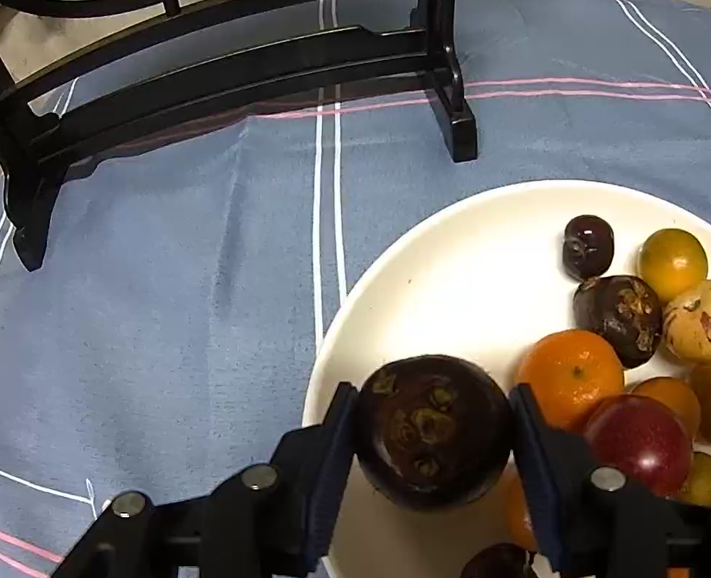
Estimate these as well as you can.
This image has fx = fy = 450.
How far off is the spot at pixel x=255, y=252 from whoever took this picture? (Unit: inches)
10.0in

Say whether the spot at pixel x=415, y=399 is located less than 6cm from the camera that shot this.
No

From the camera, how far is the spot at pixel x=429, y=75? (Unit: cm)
29.3cm

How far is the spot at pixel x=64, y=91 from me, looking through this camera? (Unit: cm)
40.4cm

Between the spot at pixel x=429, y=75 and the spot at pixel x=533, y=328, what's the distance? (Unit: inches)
7.8in

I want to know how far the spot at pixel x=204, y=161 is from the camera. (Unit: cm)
30.2cm

